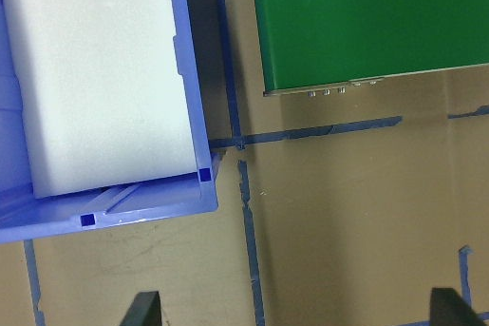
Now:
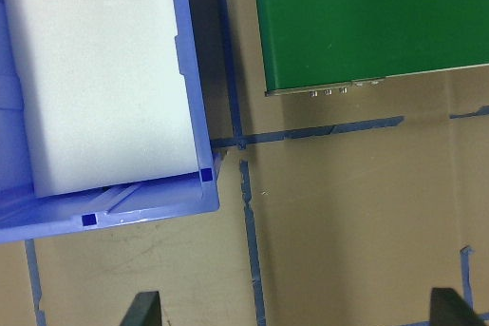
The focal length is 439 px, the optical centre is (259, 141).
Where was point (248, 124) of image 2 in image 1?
[246, 125]
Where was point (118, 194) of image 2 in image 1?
[116, 194]
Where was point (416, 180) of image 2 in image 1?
[414, 180]
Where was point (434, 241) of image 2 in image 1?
[433, 241]
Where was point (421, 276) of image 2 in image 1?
[419, 275]
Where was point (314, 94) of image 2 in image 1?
[313, 94]
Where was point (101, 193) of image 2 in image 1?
[99, 193]
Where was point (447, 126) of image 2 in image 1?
[446, 126]
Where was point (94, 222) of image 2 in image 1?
[93, 223]
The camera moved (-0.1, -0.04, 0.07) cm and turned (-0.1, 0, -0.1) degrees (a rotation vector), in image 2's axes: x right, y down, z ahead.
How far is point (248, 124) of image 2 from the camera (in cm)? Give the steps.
Same point in image 1: (246, 125)
Lens distortion: small
Corrected for the turn = (246, 125) rotated by (0.1, 0, 0.1) degrees = (246, 124)
Shift in x = 246 - 248 = -2 px, too small to triangulate
Depth: about 47.3 cm
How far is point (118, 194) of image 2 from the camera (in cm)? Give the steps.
Same point in image 1: (116, 194)
Lens distortion: small
Corrected for the turn = (116, 194) rotated by (0.1, 0, 0.1) degrees = (116, 193)
Shift in x = 116 - 118 = -2 px, too small to triangulate
Depth: about 41.4 cm
